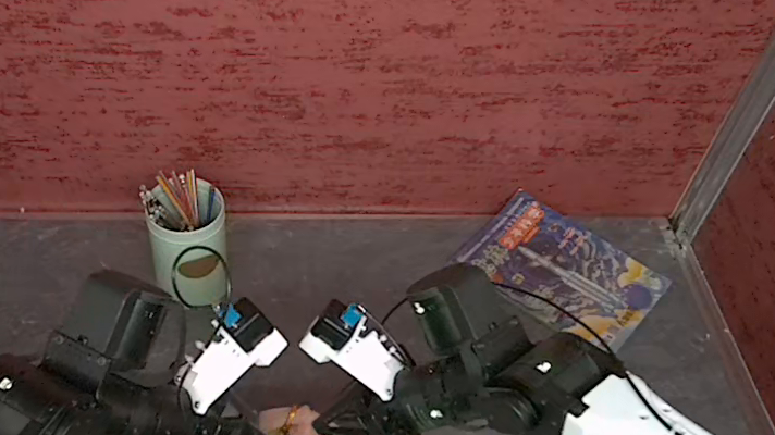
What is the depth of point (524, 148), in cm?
117.6
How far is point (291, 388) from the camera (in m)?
1.04
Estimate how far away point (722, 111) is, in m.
1.12
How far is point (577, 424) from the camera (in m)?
0.54
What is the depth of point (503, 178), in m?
1.22
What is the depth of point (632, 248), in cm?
120.1
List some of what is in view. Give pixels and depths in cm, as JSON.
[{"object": "coloured pencils bundle", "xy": [173, 194], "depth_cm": 106.5}]
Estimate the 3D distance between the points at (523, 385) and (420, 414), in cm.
12.6
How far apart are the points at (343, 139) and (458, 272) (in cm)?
57.0
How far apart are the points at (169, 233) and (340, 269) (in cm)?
28.8
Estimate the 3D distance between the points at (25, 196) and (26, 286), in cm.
16.6
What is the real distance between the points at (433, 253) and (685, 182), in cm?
41.1
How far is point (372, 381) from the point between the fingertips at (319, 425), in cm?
10.7
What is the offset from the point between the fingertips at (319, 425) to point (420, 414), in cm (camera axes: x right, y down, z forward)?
8.1, -2.5, -9.5
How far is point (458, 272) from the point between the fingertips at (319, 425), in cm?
22.6
